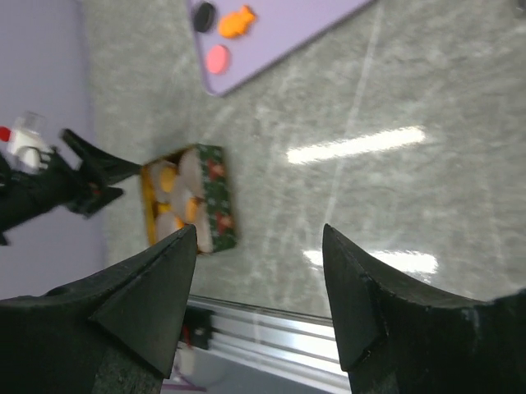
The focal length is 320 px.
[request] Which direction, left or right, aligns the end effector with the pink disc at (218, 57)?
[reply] left
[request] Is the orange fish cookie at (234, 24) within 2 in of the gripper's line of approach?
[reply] no
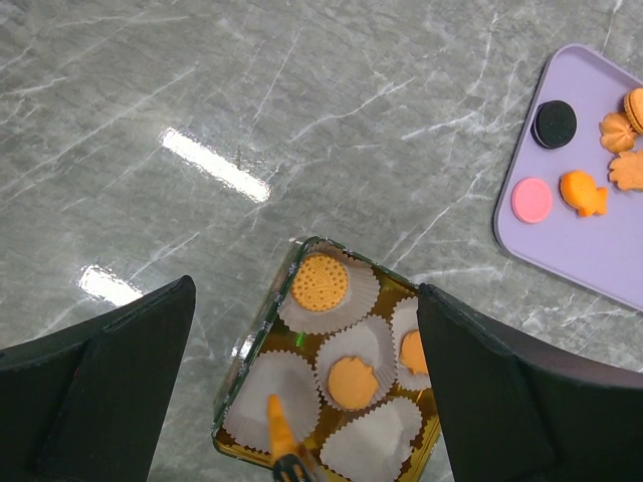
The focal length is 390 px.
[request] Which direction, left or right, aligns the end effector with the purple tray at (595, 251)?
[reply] right
